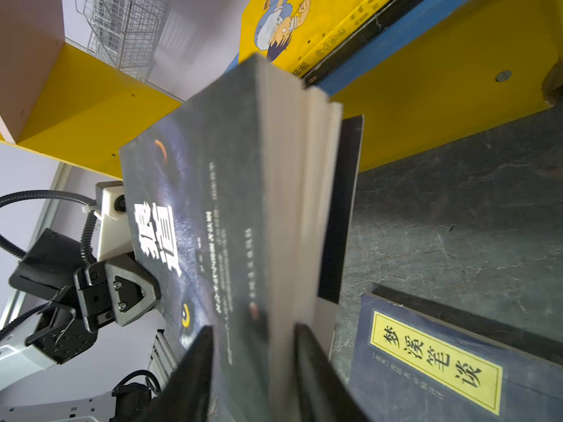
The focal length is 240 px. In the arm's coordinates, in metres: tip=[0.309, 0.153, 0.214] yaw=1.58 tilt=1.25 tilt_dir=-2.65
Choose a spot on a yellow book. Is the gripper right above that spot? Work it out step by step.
Yellow book: at (292, 31)
Going straight down, the gripper lands at: (250, 338)
Error right in the image ≈ 0.024 m
Error up in the image ≈ 0.210 m
Image right, in the arm's axes = (cos(yaw), sin(yaw)) = (cos(1.58), sin(1.58)) = (-0.009, 1.000)
Image up, in the arm's axes = (-sin(yaw), cos(yaw)) = (-1.000, -0.009)
Move = error right × image right + error up × image up = 0.024 × (-0.009, 1.000) + 0.210 × (-1.000, -0.009) = (-0.210, 0.022) m
Goal = tip + move = (0.309, 0.153) + (-0.210, 0.022) = (0.099, 0.175) m
Distance to move = √((-0.210)² + 0.022²) = 0.211 m
Lined up (within 0.02 m)? 0.211 ≥ 0.02, so no
